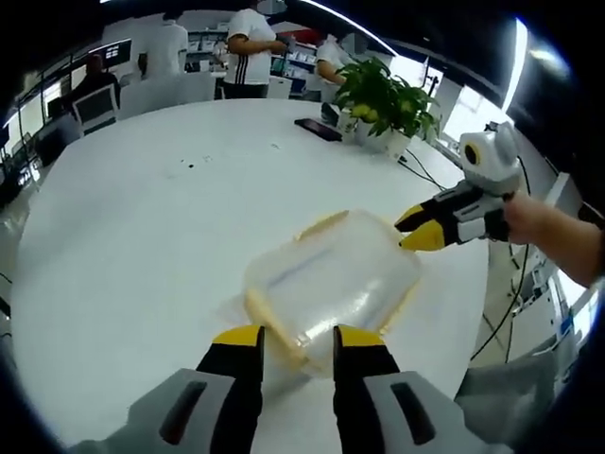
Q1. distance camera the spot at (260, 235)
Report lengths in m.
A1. 0.261 meters

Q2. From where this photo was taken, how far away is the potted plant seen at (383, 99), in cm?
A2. 47.2 centimeters

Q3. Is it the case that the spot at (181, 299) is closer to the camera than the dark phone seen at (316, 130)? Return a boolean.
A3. true

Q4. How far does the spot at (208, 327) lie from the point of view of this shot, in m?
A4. 0.168 meters

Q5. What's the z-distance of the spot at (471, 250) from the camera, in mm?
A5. 394 millimeters

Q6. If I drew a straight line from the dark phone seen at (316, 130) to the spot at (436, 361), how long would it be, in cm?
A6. 66.7 centimeters

